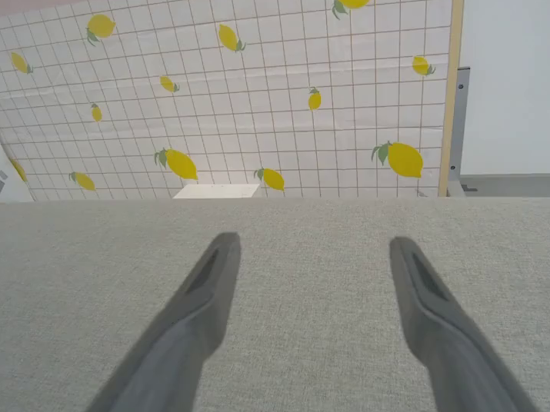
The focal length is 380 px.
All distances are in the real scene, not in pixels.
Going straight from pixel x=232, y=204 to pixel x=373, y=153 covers 20.7 in.
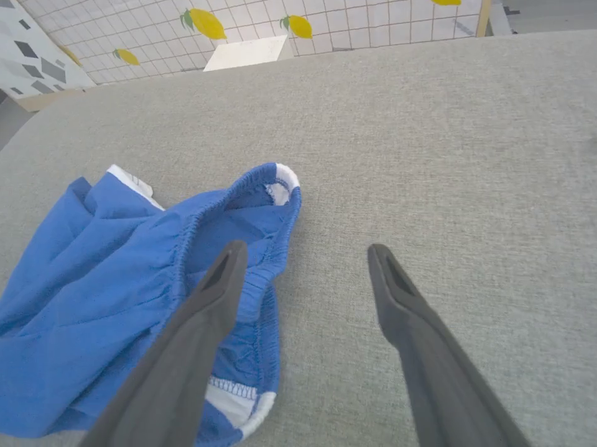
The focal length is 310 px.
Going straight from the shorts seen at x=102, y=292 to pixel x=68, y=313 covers 0.9 in.
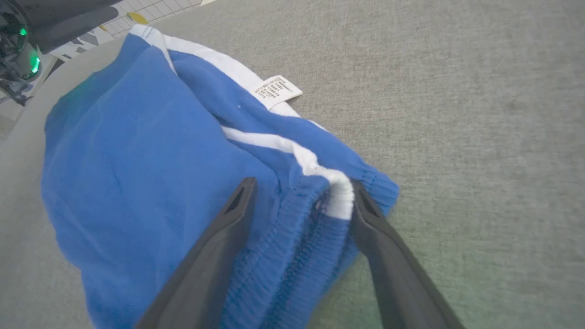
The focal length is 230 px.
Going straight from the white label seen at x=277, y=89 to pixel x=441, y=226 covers 4.6 in.
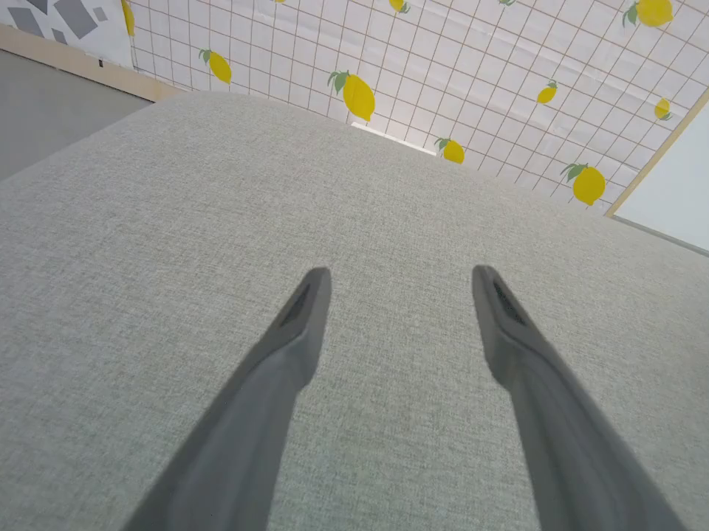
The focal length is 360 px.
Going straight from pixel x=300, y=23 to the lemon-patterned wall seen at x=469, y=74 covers 14.5 in.
